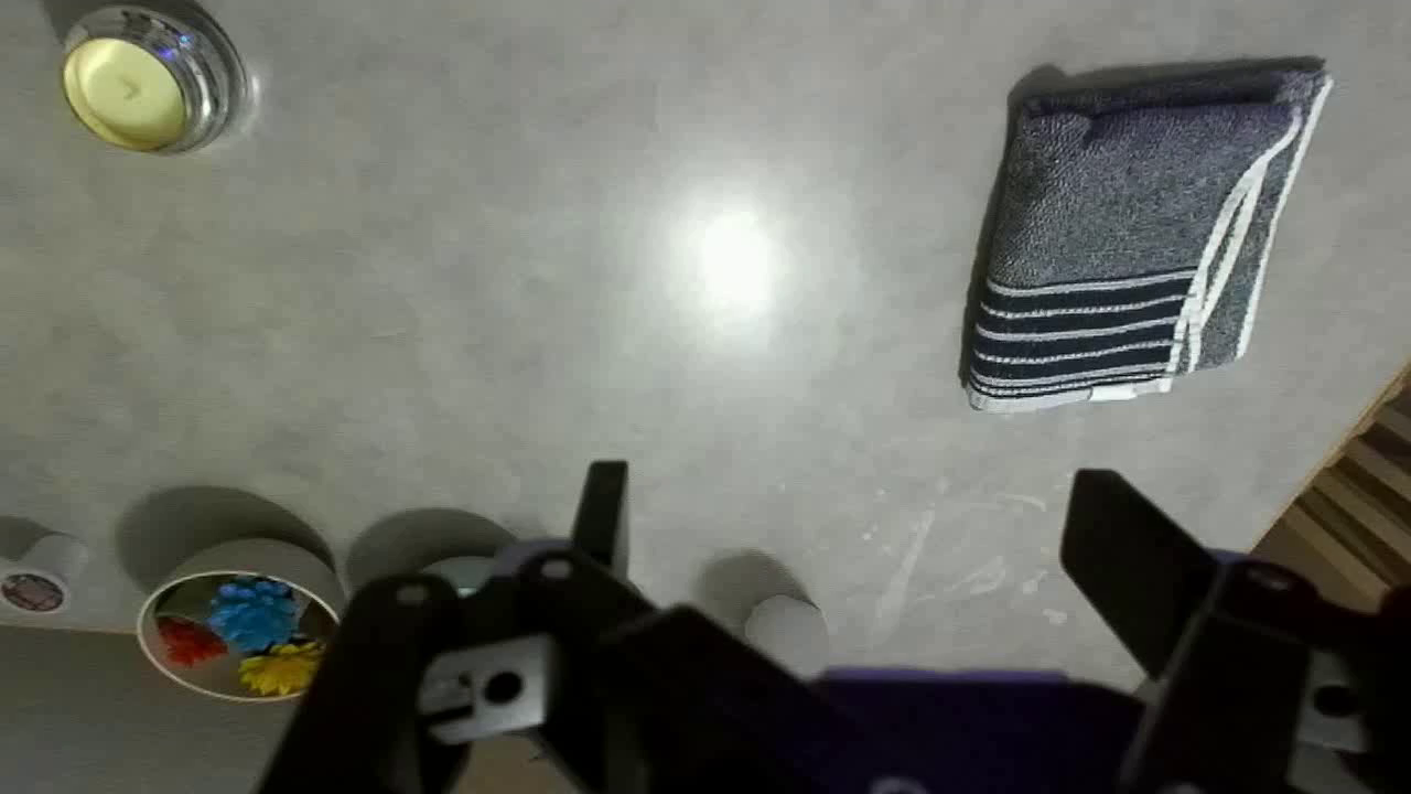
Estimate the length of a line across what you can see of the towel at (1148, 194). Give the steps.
Actual span: about 25.6 cm
Edge pixels: (1104, 401), (1177, 63)
Apparent span = sqrt((1177 - 1104)^2 + (401 - 63)^2) = 346 px
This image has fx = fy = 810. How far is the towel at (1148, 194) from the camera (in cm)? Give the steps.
Distance from the camera = focal length * actual span / apparent span = 810 * 25.6 / 346 = 59.9 cm
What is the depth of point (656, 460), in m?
0.692
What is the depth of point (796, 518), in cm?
75.4
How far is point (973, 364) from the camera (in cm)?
64.1
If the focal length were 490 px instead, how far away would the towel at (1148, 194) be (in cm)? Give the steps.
Distance from the camera = focal length * actual span / apparent span = 490 * 25.6 / 346 = 36.3 cm
